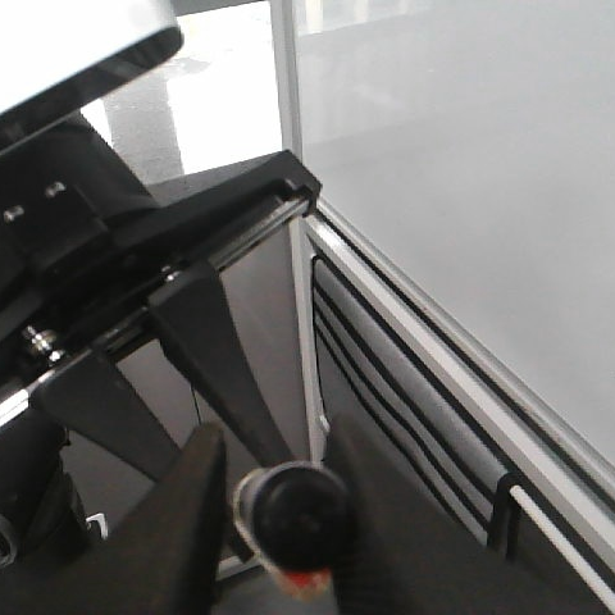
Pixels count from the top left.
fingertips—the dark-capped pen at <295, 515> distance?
Something like 3.3 centimetres.
